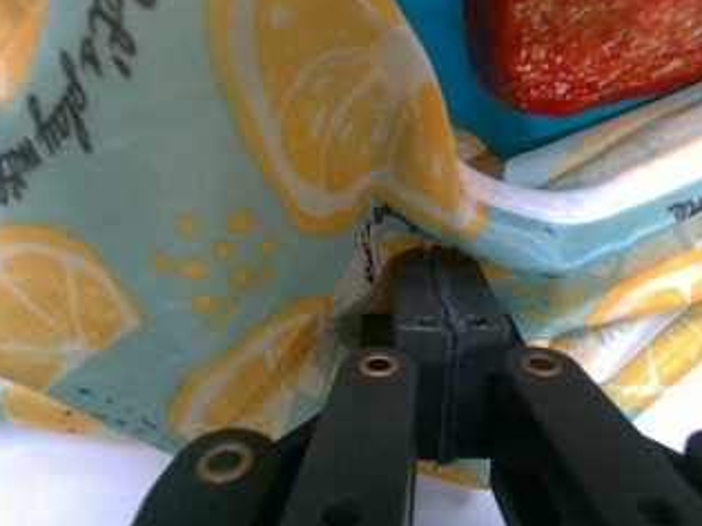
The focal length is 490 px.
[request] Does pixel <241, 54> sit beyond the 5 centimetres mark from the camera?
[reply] Yes
